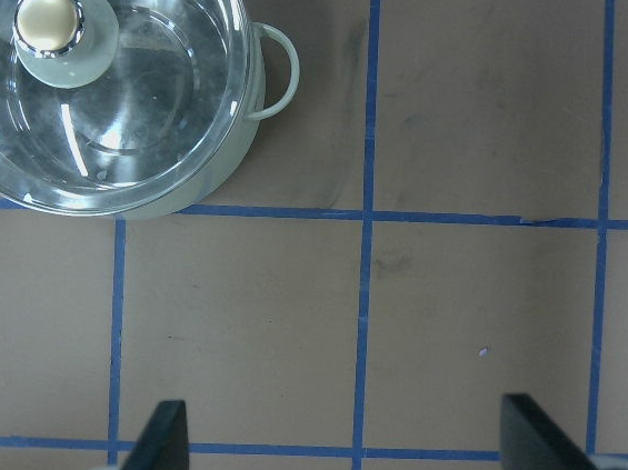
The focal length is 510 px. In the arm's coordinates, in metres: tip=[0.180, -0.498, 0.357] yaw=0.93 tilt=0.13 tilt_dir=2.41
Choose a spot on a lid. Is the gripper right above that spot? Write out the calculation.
Lid: pixel (97, 67)
Going straight down, the gripper lands at: (311, 288)
Offset right in the picture ≈ -0.143 m
Offset up in the picture ≈ 0.165 m
Picture right, in the arm's axes = (cos(yaw), sin(yaw)) = (cos(0.93), sin(0.93)) = (0.598, 0.802)
Picture up, in the arm's axes = (-sin(yaw), cos(yaw)) = (-0.802, 0.598)
Move = offset right × picture right + offset up × picture up = -0.143 × (0.598, 0.802) + 0.165 × (-0.802, 0.598) = (-0.218, -0.016) m
New position = tip + move = (0.180, -0.498) + (-0.218, -0.016) = (-0.038, -0.514) m
Distance to move = √((-0.218)² + (-0.016)²) = 0.219 m
Lined up (within 0.02 m)? 0.219 ≥ 0.02, so no
